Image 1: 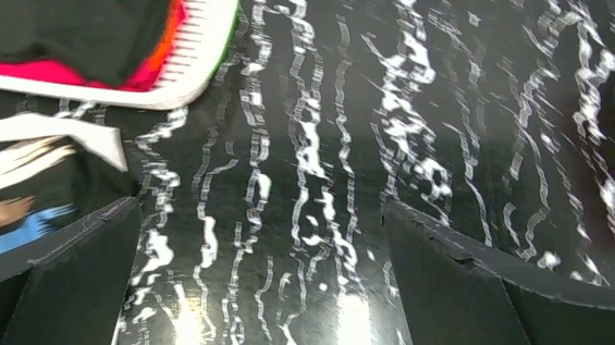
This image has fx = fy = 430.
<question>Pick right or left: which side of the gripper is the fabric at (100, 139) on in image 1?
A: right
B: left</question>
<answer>B</answer>
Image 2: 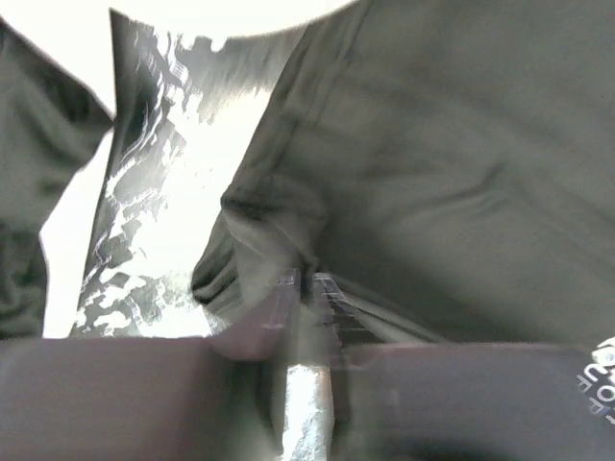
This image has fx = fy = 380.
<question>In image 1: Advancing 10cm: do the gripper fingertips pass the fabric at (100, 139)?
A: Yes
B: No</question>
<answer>B</answer>
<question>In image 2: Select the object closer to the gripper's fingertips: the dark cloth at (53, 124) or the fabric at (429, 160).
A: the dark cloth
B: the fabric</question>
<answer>B</answer>
